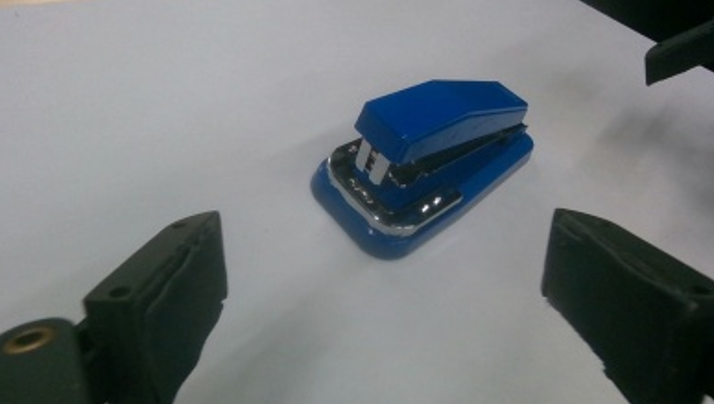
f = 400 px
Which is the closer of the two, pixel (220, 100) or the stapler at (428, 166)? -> The stapler at (428, 166).
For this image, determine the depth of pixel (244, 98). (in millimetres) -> About 214mm.
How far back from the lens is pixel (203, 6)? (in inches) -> About 10.4in.
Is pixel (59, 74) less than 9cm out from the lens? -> Nope.
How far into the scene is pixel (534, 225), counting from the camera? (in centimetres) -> About 20.6cm.
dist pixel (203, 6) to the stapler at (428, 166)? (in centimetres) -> About 19.7cm.
